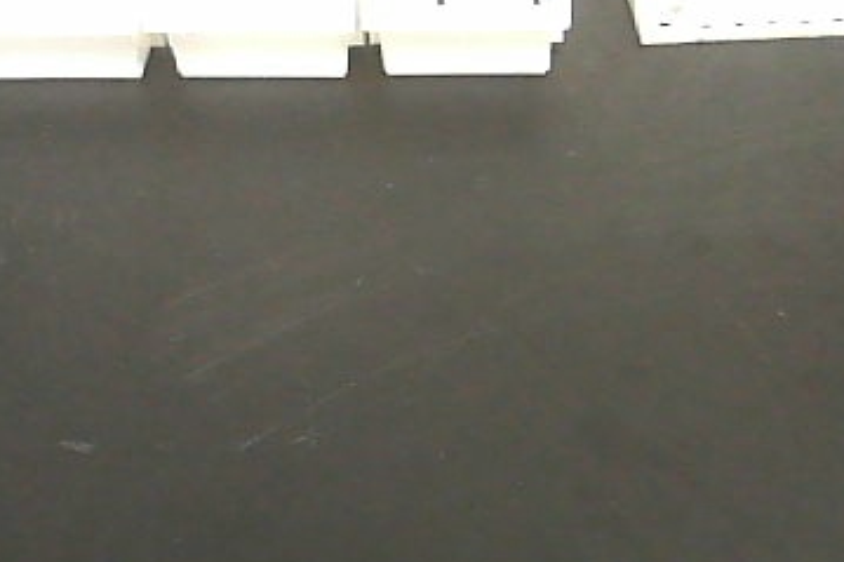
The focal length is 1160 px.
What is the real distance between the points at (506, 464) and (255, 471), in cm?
14.3
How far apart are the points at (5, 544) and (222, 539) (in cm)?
11.7
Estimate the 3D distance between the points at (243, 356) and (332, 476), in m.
0.114
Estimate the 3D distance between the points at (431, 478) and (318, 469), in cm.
6.4
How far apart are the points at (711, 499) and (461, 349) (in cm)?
18.6
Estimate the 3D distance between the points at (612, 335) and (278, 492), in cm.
23.2
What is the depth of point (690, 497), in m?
0.646
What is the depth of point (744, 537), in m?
0.622
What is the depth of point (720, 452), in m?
0.662
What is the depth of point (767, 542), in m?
0.627
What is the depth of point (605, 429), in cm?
68.1
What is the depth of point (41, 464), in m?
0.667
